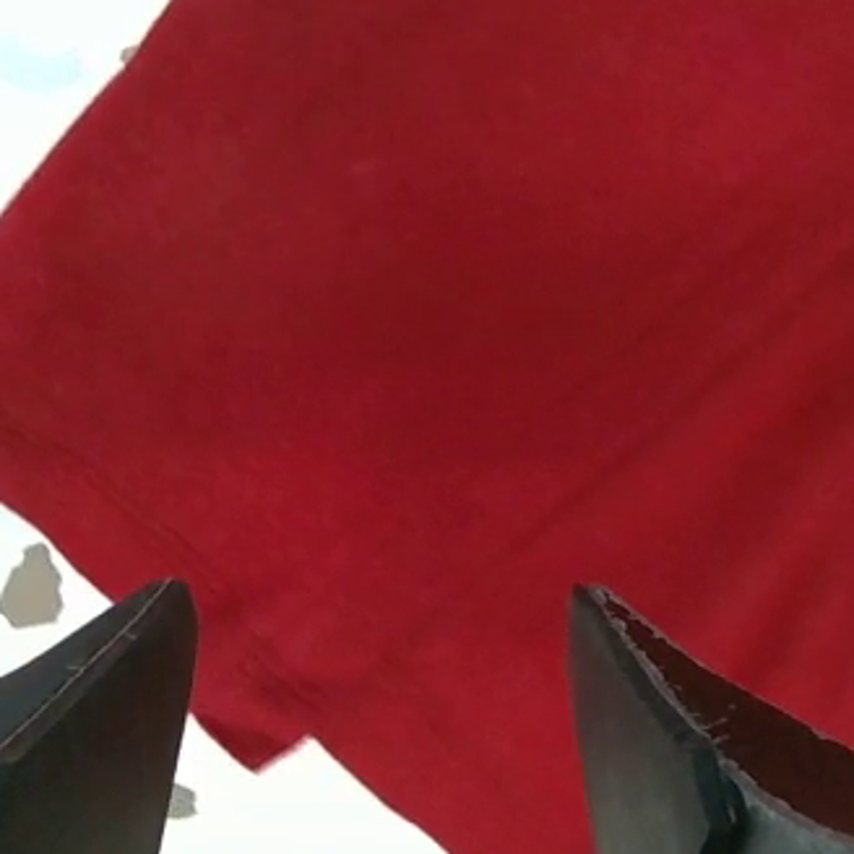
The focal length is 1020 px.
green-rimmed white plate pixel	no green-rimmed white plate visible
pixel of the dark red shirt	(678,274)
